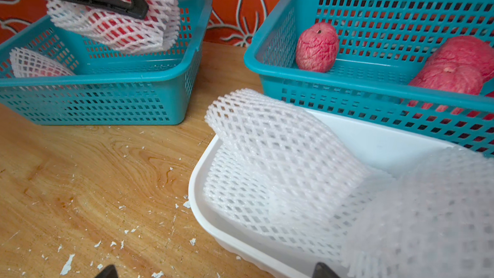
- With respect to the gripper's fingertips, which is closer: the bare apples located at (316,49) or the teal baskets located at (115,101)? Format: JSON
- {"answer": "teal baskets"}
- To drag the white tray located at (380,145) across to the bare apples located at (316,49), does it go up or down in the image? Format: JSON
- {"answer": "up"}
- which direction does the white tray located at (380,145) need to be dragged to reach the teal baskets located at (115,101), right or left? Format: JSON
- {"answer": "left"}
- to bring the white tray located at (380,145) to the bare apples located at (316,49), closer to camera or farther from camera? Format: JSON
- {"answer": "farther"}
